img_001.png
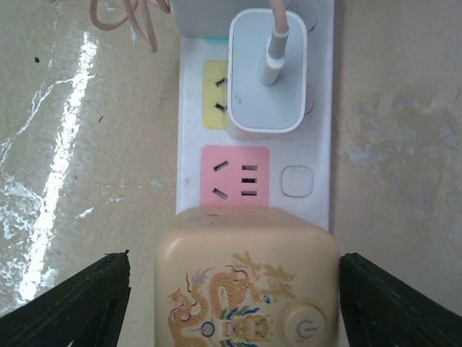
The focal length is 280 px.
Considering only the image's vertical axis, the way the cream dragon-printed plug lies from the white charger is down.
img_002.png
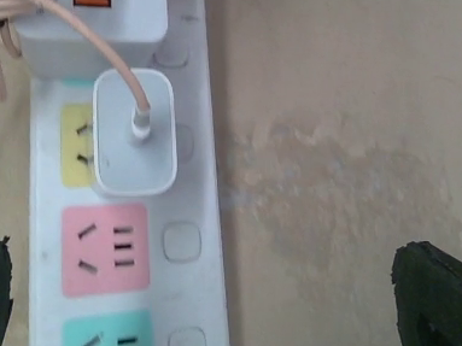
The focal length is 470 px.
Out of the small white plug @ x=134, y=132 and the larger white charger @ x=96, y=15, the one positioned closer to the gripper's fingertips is the small white plug.
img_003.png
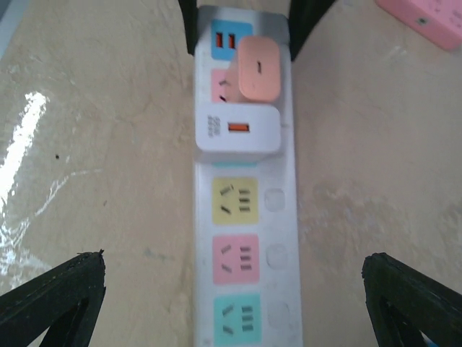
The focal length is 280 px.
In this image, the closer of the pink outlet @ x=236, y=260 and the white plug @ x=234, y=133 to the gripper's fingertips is the white plug.
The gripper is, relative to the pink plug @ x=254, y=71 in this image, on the left.
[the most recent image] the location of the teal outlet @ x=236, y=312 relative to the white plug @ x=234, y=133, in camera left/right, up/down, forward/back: 0.1cm to the right, 12.0cm down and 3.5cm forward
